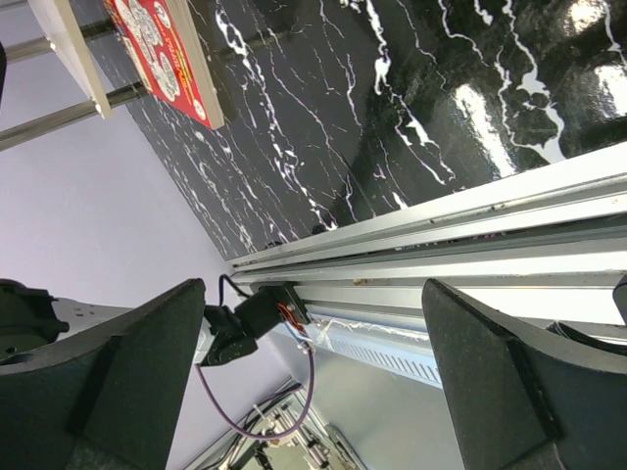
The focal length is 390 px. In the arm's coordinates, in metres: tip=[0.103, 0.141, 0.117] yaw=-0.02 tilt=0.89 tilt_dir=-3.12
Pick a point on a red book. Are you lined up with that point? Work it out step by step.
Red book: at (158, 31)
Going straight down, the gripper lands at: (480, 169)
Gap right in the picture: about -0.345 m
Gap up in the picture: about -0.039 m, after correcting for the viewing angle (in raw pixels, the point is above the landing spot)
Picture right, in the arm's axes = (cos(yaw), sin(yaw)) = (cos(-0.02), sin(-0.02)) = (1.000, -0.020)
Picture up, in the arm's axes = (-sin(yaw), cos(yaw)) = (0.020, 1.000)
Move = gap right * picture right + gap up * picture up = -0.345 * (1.000, -0.020) + (-0.039) * (0.020, 1.000) = (-0.346, -0.032) m
Target = tip + move = (0.103, 0.141) + (-0.346, -0.032) = (-0.243, 0.109) m
Distance to move = sqrt((-0.346)^2 + (-0.032)^2) = 0.347 m
Lined up (within 0.02 m)? 0.347 >= 0.02, so no
